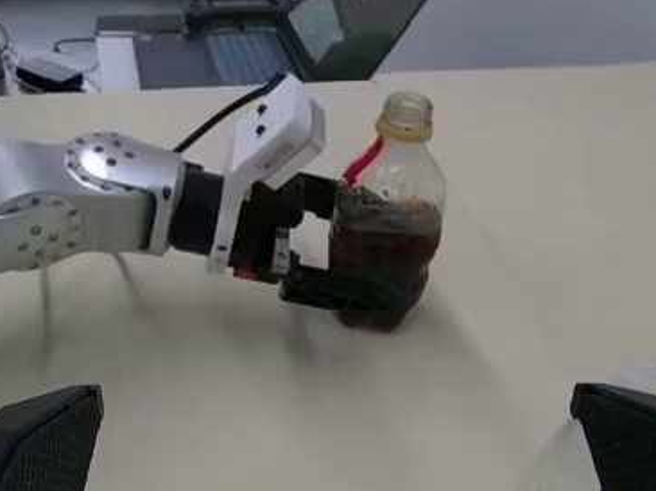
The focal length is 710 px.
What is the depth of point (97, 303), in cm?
47.4
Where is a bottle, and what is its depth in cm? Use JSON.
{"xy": [393, 190], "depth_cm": 40.3}
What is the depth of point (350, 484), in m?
0.390
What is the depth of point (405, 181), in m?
0.402
